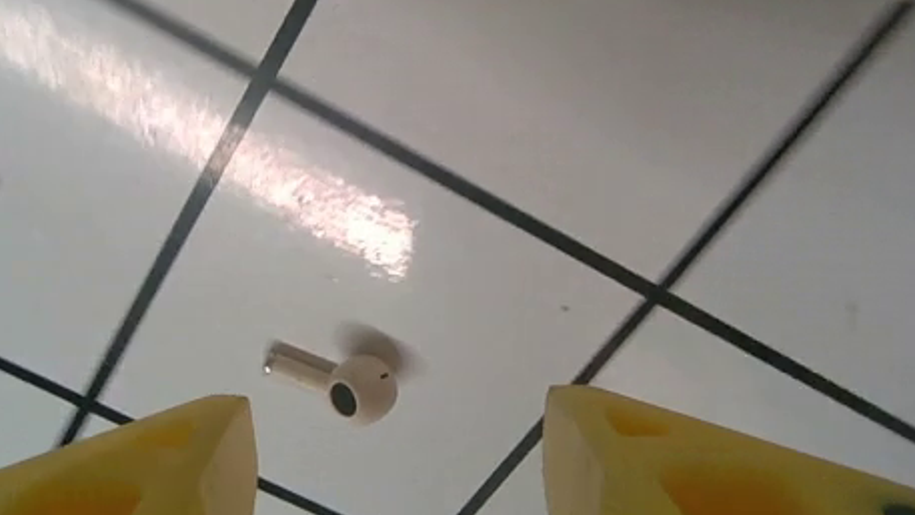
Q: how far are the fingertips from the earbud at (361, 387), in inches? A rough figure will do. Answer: Roughly 3 in.
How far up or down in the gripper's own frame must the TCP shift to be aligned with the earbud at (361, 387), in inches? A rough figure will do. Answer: 2 in down.
